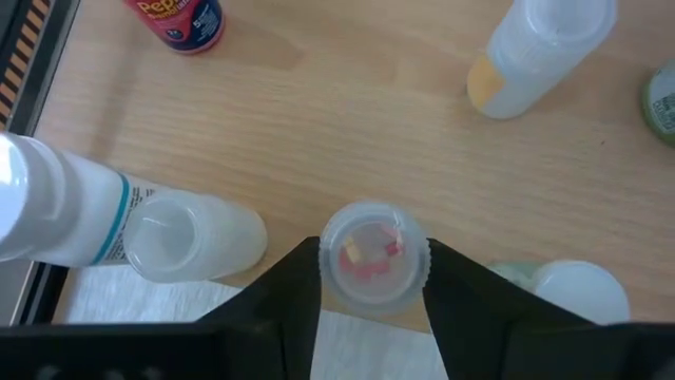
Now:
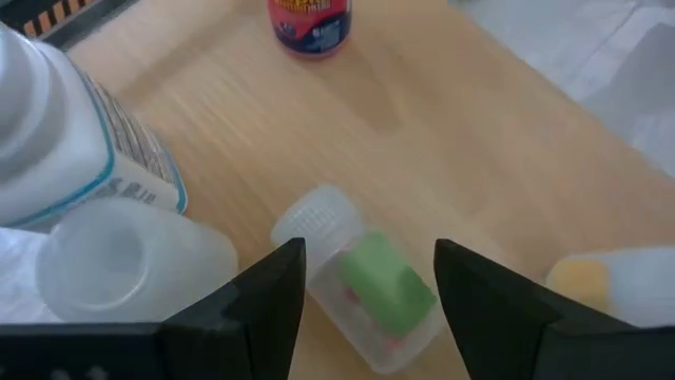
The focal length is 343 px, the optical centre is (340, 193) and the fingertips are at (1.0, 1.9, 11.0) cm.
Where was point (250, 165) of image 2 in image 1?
[217, 151]
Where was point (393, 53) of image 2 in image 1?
[265, 4]
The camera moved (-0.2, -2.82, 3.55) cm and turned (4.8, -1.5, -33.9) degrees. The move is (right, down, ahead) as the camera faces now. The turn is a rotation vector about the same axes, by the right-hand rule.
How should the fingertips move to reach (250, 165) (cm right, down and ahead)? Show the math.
Same point in image 1: (217, 151)
Lens distortion: small
Without the rotation = (217, 151) rotated by (-4.8, 1.5, 33.9) degrees = (263, 121)
Parallax in y = 121 - 165 = -44 px
Pixels from centre = 121 - 193 = -72 px
Depth = (focal length * move down - pixels from centre * move ahead) / parallax = (343 * (-2.82) - (-72) * 3.55) / (-44) = (-967.26 - (-255.6)) / (-44) = -711.66 / (-44) = 16.2 cm
Right of the camera = (x - centre x) * depth / focal length = (250 - 340) * 16.2 / 343 = -4.3 cm
Down from the camera = (y - centre y) * depth / focal length = (165 - 193) * 16.2 / 343 = -1.3 cm
From the fingertips = (right, down, depth) - fingertips = (-4.3, -1.3, 16.2) - (1.0, 1.9, 11.0) = (-5.3, -3.2, 5.2) cm
Between the fingers? no
